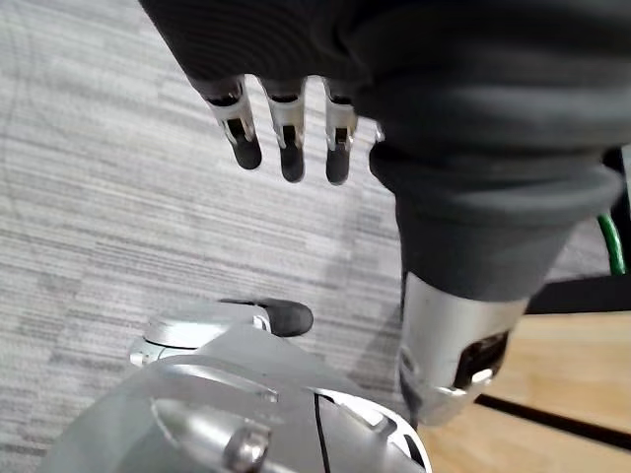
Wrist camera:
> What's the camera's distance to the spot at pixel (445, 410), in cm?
11.7cm
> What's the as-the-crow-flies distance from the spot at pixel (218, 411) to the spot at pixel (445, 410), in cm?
9.5cm
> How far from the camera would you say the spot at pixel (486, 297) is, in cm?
8.0cm
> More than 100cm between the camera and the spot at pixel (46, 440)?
no
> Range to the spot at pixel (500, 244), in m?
0.071m
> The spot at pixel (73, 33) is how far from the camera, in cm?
60.2cm
